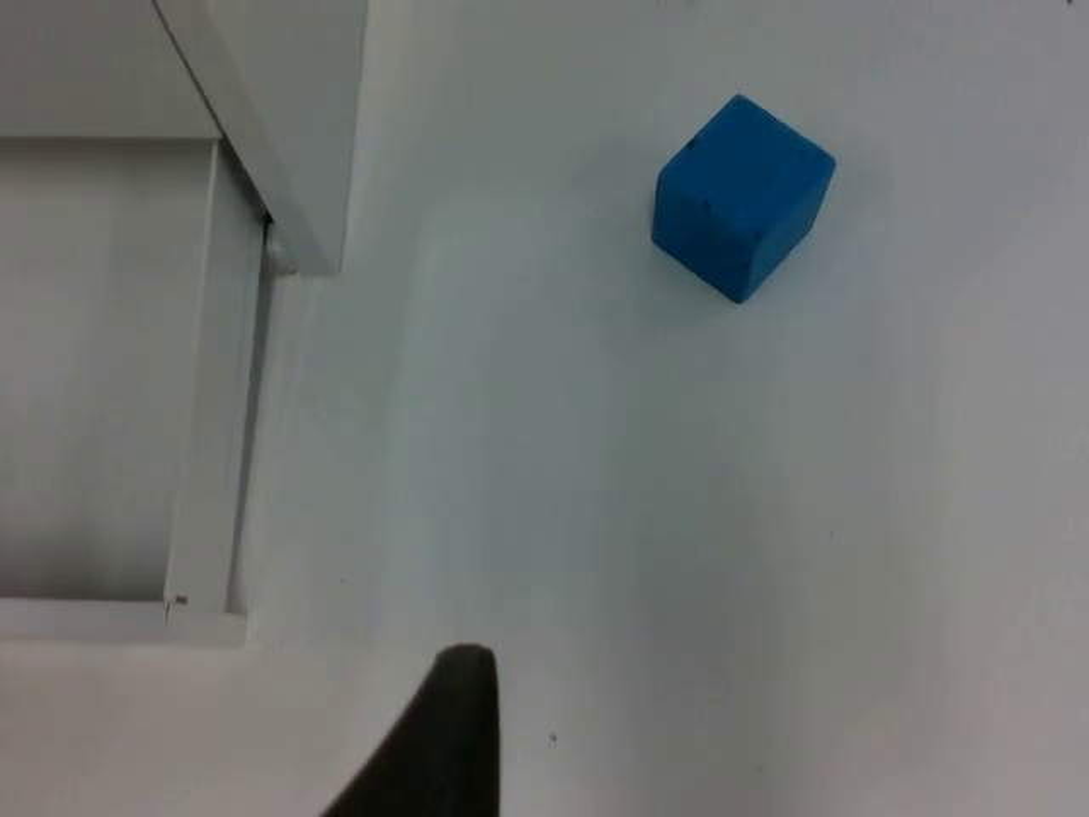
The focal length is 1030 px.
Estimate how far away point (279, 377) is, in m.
0.437
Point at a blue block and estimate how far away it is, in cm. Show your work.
Location: (744, 194)
Opposite edges: (685, 267), (790, 126)
Span in pixels = √((790 − 685)² + (267 − 126)²) = 176 px
Physical span ≈ 6.9 cm
Distance = focal length × physical span / span in pixels = 1030 × 6.9 / 176 = 40.4 cm
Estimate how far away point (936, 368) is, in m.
0.426
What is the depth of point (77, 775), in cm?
38.3
